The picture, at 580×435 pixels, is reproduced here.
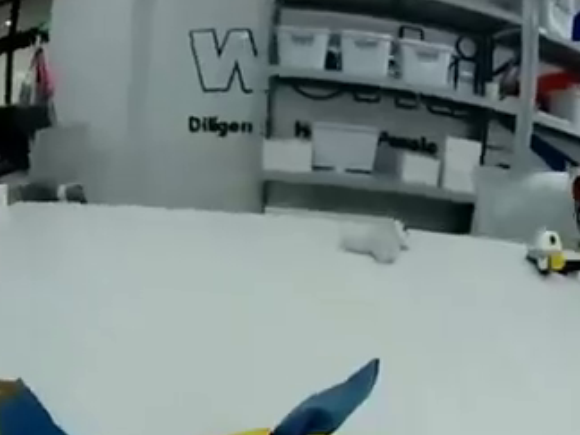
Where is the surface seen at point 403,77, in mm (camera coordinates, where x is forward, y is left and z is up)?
(1892, -608, 763)

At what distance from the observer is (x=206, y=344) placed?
1.374ft

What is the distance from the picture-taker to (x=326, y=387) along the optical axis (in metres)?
0.364

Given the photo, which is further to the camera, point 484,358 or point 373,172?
point 373,172

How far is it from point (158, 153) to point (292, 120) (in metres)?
0.978

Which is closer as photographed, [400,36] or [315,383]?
[315,383]

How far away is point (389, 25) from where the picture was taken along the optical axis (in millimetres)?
2361

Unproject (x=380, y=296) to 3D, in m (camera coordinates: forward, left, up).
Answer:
(0.582, -0.144, -0.123)

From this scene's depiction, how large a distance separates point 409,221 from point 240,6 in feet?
6.310

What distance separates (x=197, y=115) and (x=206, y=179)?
467 mm

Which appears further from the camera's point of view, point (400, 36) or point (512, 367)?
point (400, 36)

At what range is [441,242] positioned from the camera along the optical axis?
0.899m

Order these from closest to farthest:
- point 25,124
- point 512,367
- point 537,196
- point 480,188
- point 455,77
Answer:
point 512,367, point 537,196, point 480,188, point 25,124, point 455,77

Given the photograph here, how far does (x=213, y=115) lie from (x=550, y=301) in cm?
237.2

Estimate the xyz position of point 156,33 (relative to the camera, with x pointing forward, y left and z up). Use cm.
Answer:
(239.0, 93.7, 135.4)

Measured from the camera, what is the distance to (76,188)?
1.960 m

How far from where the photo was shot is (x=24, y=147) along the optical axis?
7.150ft

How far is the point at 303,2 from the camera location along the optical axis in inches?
85.06

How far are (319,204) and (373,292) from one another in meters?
1.986

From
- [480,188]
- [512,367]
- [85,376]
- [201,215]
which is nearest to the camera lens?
[85,376]

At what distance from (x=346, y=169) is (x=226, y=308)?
6.032 feet

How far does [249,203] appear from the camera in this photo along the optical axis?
2.683 m

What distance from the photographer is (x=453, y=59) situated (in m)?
2.415
